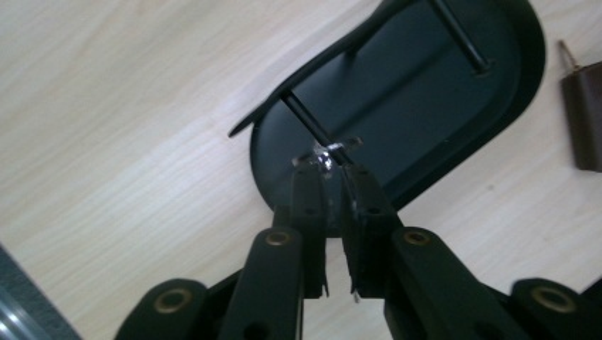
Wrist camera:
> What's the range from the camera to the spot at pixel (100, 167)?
28.6 cm
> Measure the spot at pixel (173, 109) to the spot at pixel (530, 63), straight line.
34.7 cm
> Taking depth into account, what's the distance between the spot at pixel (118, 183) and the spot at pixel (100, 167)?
2.2 cm
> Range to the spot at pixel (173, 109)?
28.8 cm
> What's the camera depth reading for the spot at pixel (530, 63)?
29.9 cm
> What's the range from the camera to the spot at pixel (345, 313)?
30.8 cm
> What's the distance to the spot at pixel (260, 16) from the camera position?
28.8 cm
